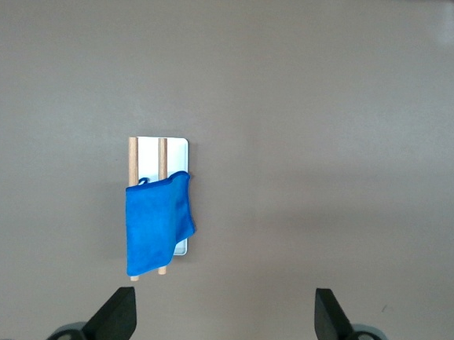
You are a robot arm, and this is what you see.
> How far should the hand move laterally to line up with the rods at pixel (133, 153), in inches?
Maybe 6.6 in to the left.
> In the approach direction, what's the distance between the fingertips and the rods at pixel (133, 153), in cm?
Roughly 32.9 cm.
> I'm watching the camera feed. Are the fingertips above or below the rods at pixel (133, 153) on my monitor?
In the picture, the fingertips are below the rods at pixel (133, 153).
